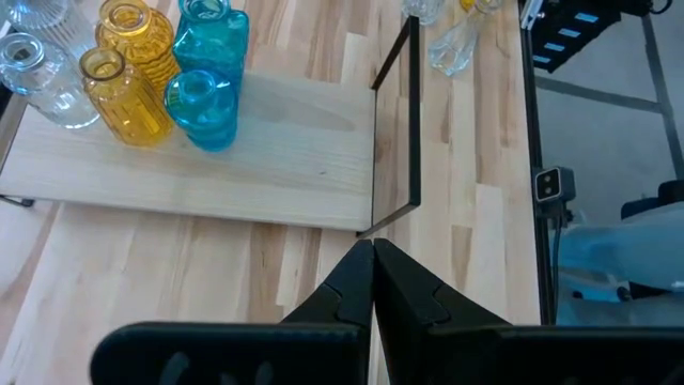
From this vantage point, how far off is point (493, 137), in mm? 549 millimetres
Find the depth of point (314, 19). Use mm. 550 millimetres
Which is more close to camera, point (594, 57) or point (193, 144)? point (193, 144)
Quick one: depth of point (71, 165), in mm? 374 millimetres
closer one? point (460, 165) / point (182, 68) point (182, 68)
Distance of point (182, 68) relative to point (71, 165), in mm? 164 millimetres
